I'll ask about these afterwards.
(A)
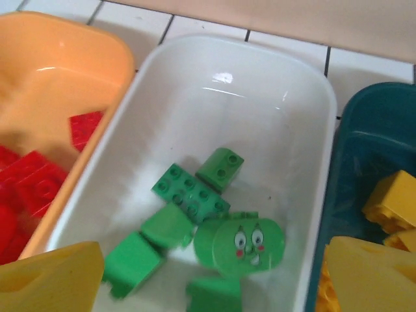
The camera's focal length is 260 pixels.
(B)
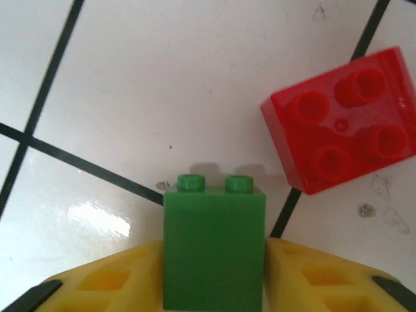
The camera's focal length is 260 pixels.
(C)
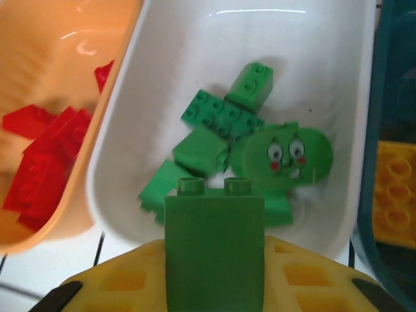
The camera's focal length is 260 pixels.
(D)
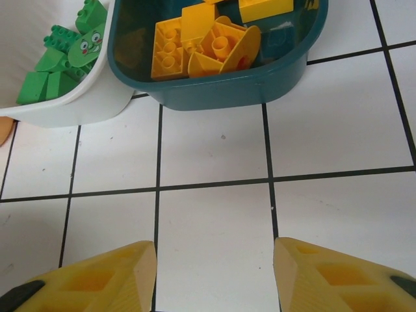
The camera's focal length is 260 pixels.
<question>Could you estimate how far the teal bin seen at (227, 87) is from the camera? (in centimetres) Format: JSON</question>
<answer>{"value_cm": 18.2}</answer>
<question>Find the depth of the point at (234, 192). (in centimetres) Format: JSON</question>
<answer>{"value_cm": 21.0}</answer>
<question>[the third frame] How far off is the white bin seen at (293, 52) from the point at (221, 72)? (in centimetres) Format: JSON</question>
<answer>{"value_cm": 6.7}</answer>
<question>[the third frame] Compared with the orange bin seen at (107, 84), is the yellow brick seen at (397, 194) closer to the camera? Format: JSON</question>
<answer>{"value": true}</answer>
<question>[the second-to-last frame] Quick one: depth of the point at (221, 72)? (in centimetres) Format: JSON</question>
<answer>{"value_cm": 24.2}</answer>
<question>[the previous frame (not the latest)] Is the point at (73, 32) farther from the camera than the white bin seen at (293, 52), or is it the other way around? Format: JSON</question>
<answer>{"value": "point at (73, 32)"}</answer>
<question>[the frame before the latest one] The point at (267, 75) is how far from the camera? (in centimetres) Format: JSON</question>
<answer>{"value_cm": 19.8}</answer>
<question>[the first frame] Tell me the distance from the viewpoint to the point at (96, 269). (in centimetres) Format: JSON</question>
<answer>{"value_cm": 8.9}</answer>
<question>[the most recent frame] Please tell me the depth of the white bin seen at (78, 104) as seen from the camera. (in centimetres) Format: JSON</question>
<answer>{"value_cm": 22.0}</answer>
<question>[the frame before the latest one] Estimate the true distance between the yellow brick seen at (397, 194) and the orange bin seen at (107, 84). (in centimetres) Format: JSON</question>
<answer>{"value_cm": 21.0}</answer>
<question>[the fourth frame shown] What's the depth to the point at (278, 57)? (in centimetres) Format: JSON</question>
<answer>{"value_cm": 22.7}</answer>
